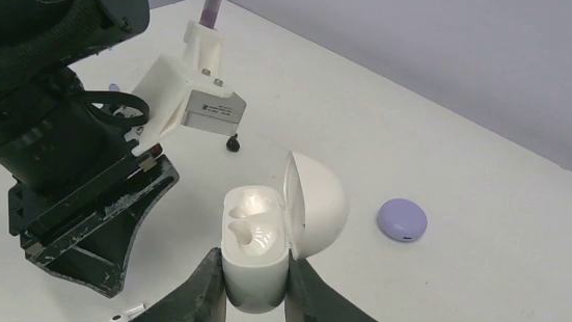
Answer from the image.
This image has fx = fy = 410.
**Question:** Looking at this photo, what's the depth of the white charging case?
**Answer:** About 0.13m.

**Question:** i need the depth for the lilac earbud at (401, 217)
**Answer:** About 0.41m.

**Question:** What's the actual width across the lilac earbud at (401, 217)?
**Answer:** About 0.05m.

